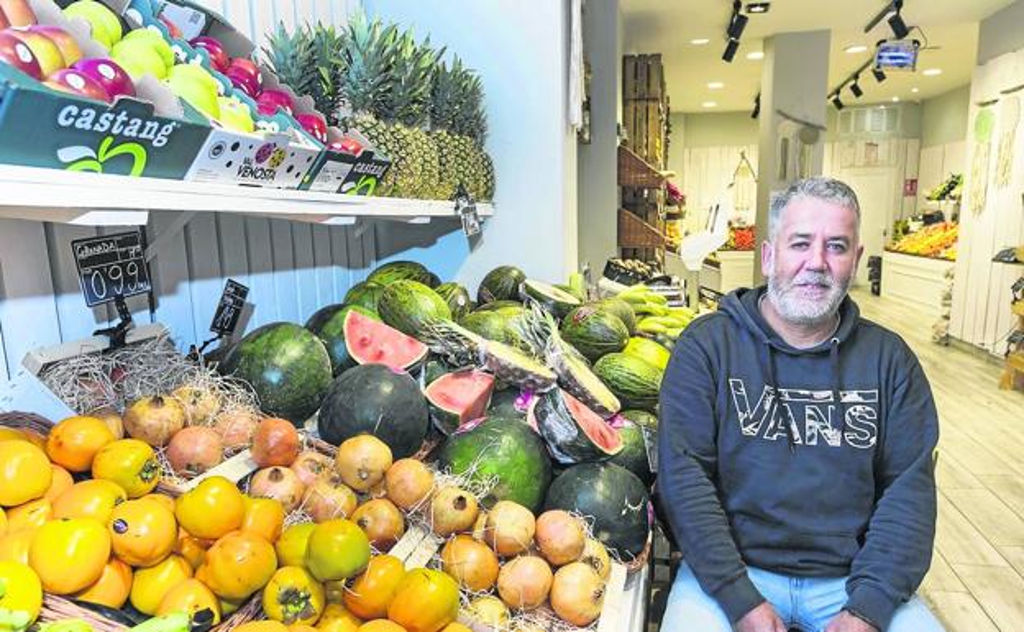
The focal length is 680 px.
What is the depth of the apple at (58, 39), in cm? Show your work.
Opposite edges: (33, 25), (71, 66)
Real size ≈ 8.2 cm
Apparent size = √((71 − 33)² + (66 − 25)²) = 56 px
Distance from the camera = focal length × real size / apparent size = 680 × 8.2 / 56 = 99.6 cm
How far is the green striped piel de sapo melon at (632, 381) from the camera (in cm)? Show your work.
Opposite edges: (593, 371), (662, 371)
Real size ≈ 21.7 cm
Apparent size = 662 − 593 = 69 px
Distance from the camera = focal length × real size / apparent size = 680 × 21.7 / 69 = 213.9 cm
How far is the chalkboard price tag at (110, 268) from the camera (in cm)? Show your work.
Opposite edges: (77, 274), (146, 258)
Real size ≈ 14.8 cm
Apparent size = √((146 − 77)² + (274 − 258)²) = 71 px
Distance from the camera = focal length × real size / apparent size = 680 × 14.8 / 71 = 141.7 cm
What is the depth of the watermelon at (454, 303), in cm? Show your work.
Opposite edges: (441, 283), (462, 317)
Real size ≈ 14.4 cm
Apparent size = √((462 − 441)² + (317 − 283)²) = 40 px
Distance from the camera = focal length × real size / apparent size = 680 × 14.4 / 40 = 244.8 cm
